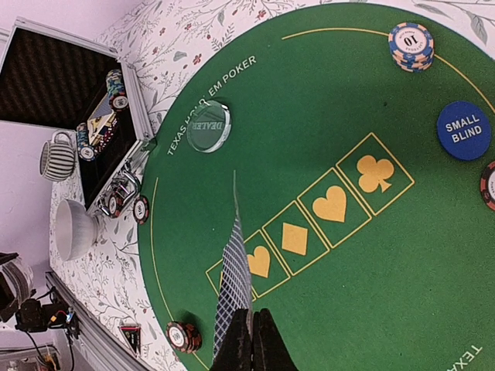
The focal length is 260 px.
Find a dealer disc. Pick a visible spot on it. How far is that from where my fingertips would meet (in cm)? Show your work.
Where the fingertips would meet: at (252, 319), depth ~ 9.3 cm
Dealer disc: at (209, 126), depth ~ 29.0 cm
Ahead = object depth - fingertip depth = 29.0 - 9.3 = 19.7 cm
Right of the fingertips ~ -4.5 cm
Down from the fingertips ~ -11.7 cm
Distance = sqrt(ahead**2 + right**2 + down**2) = sqrt(19.7**2 + (-4.5)**2 + (-11.7)**2) = 23.4 cm
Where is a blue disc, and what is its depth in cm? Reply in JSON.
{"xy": [463, 130], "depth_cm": 15.5}
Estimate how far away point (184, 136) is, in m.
0.323
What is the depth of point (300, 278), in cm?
22.3
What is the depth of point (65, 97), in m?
0.409
